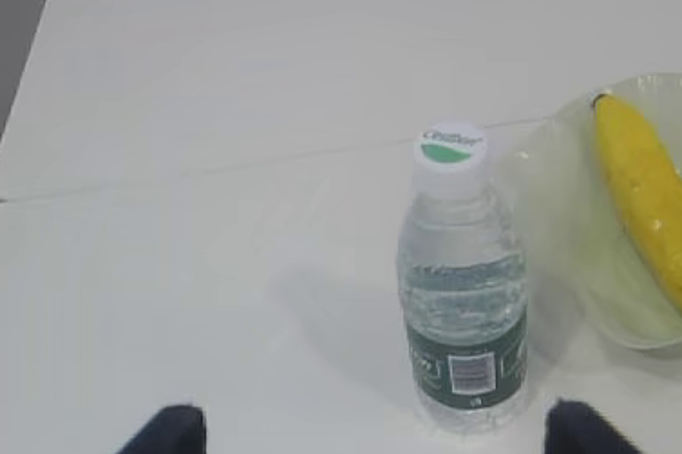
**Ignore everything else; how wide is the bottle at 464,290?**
56 millimeters

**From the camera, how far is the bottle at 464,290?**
380 millimeters

